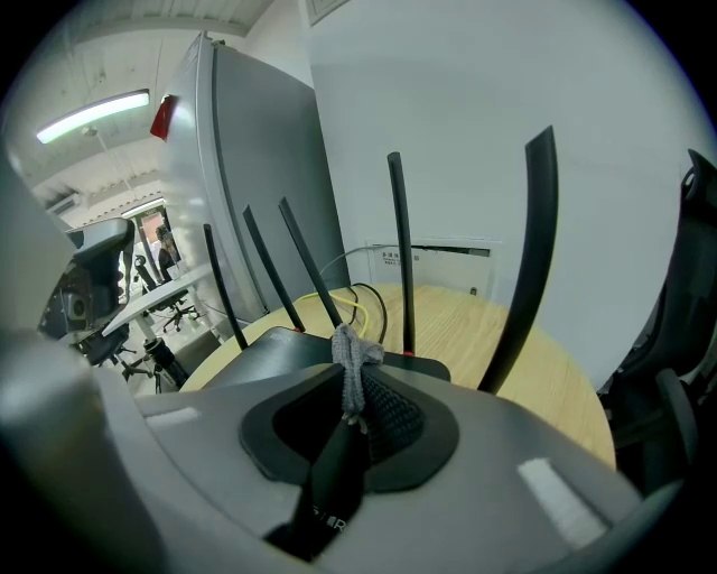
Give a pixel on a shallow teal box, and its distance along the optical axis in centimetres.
I don't see any shallow teal box in this image.

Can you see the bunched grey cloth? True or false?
True

